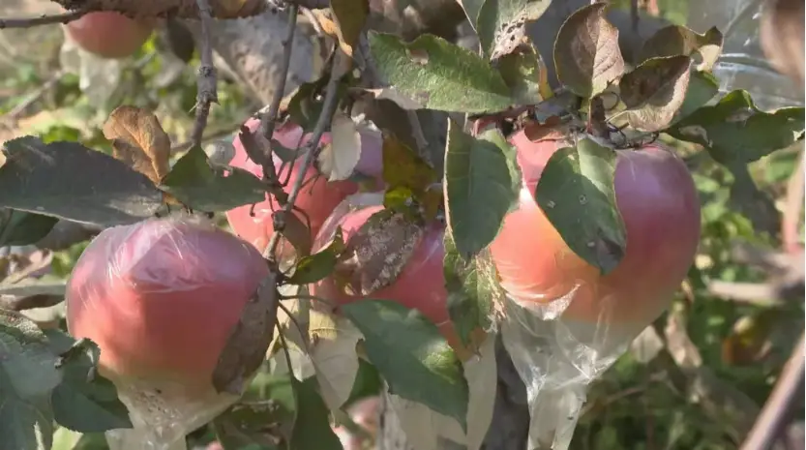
I'm wondering whether the yellowing leaf at pixel <334, 356> is less wide than 50 mm. Yes
I'm wondering whether the red apple at pixel <646, 248> is less wide than 200 mm. Yes
Distance from the tree branch at pixel <310, 151> to the red apple at pixel <646, 248>? 142 mm
